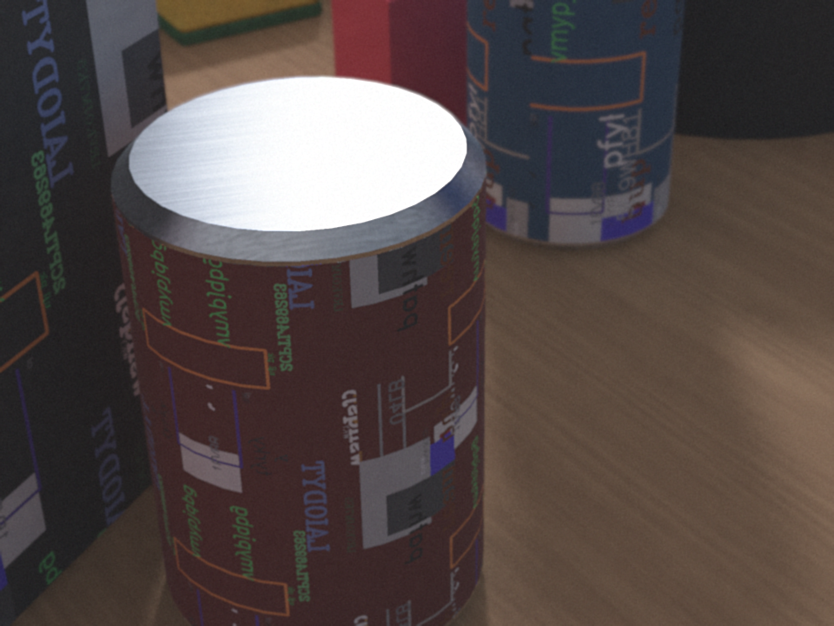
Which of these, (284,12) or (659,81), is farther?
(284,12)

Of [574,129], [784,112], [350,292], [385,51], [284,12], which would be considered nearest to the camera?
[350,292]

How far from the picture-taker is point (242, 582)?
0.316m

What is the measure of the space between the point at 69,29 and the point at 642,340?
0.195 m

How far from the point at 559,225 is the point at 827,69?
12.9 centimetres

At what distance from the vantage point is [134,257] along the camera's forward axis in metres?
0.289

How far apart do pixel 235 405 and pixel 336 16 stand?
0.885ft

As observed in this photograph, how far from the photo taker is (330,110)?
1.030 ft

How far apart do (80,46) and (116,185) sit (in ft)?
0.137

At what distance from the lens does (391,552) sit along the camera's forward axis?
1.029ft

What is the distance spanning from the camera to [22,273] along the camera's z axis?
319mm

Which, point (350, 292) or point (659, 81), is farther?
point (659, 81)

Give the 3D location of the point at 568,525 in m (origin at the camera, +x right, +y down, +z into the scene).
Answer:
(0.037, 0.052, 0.371)

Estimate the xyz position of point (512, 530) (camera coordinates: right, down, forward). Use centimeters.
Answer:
(2.3, 5.3, 37.0)

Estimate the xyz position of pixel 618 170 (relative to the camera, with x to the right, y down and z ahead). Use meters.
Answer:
(0.061, -0.043, 0.464)

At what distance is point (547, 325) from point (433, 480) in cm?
14.2

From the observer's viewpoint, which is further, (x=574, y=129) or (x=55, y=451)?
(x=574, y=129)

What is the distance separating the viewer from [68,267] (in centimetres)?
33.3

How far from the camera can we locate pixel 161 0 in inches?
24.69

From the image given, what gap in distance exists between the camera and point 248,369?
285 mm

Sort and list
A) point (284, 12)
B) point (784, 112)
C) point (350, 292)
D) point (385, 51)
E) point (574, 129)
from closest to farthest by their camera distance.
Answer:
1. point (350, 292)
2. point (574, 129)
3. point (385, 51)
4. point (784, 112)
5. point (284, 12)

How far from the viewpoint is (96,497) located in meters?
0.364

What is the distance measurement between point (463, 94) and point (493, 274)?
0.083m
